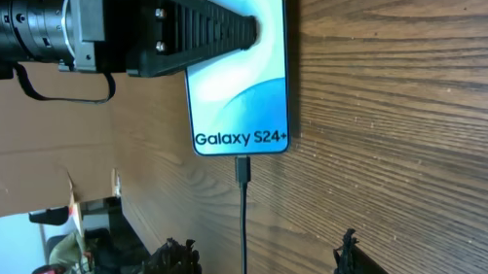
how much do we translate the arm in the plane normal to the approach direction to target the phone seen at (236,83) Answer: left: 2.3cm, up: 1.6cm
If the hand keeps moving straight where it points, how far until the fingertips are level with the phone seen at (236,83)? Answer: 15.3cm
